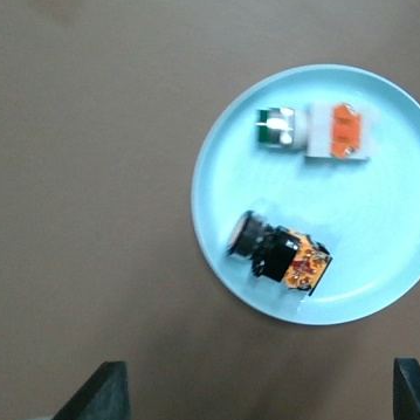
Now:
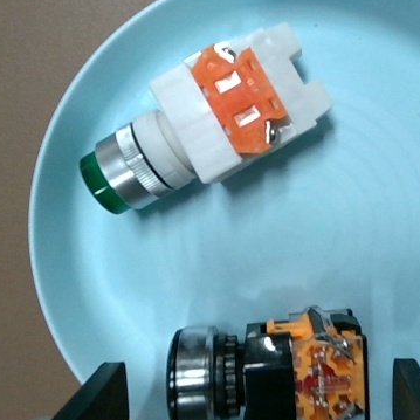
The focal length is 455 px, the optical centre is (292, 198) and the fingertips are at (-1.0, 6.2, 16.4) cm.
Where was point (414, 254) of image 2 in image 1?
[366, 237]
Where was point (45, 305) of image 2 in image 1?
[198, 163]
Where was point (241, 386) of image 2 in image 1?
[268, 250]
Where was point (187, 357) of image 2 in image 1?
[253, 225]
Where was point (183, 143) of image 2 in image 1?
[312, 134]
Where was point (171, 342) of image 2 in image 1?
[244, 214]
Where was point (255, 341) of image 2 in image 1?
[283, 234]
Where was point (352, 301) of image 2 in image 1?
[329, 242]
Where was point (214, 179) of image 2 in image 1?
[311, 156]
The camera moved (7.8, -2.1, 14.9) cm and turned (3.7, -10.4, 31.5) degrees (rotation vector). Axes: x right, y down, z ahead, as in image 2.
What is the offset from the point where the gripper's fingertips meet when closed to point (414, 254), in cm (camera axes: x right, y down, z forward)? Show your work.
Match in image 1: (366, 237)
Lens distortion: small
Corrected for the turn = (366, 237) rotated by (-3.7, 10.4, -31.5) degrees = (469, 198)
Disparity in y = 198 − 254 = -56 px
Pixels from centre = 198 − 198 = 0 px
Depth = (focal length × move down − pixels from centre × move ahead) / disparity = (455 × (-2.1) − 0 × 14.9) / (-56) = (-955.5 − 0) / (-56) = -955.5 / (-56) = 17.1 cm
Right of the camera = (x − centre x) × depth / focal length = (414 − 292) × 17.1 / 455 = 4.6 cm
Down from the camera = (y − centre y) × depth / focal length = (254 − 198) × 17.1 / 455 = 2.1 cm
From the fingertips = (right, down, depth) − fingertips = (4.6, 2.1, 17.1) − (-1.0, 6.2, 16.4) = (5.6, -4.1, 0.7) cm
Between the fingers? no
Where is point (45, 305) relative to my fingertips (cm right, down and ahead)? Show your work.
Match in image 1: (198, 163)
Lens distortion: small
Corrected for the turn = (198, 163) rotated by (-3.7, 10.4, -31.5) degrees = (281, 223)
Disparity in x = 281 − 45 = 236 px
Pixels from centre = 281 − 292 = -11 px
Depth = (focal length × move right − pixels from centre × move ahead) / disparity = (455 × 7.8 − (-11) × 14.9) / 236 = (3549 − (-163.9)) / 236 = 3712.9 / 236 = 15.7 cm
Right of the camera = (x − centre x) × depth / focal length = (45 − 292) × 15.7 / 455 = -8.5 cm
Down from the camera = (y − centre y) × depth / focal length = (305 − 198) × 15.7 / 455 = 3.7 cm
From the fingertips = (right, down, depth) − fingertips = (-8.5, 3.7, 15.7) − (-1.0, 6.2, 16.4) = (-7.5, -2.5, -0.7) cm
Between the fingers? no
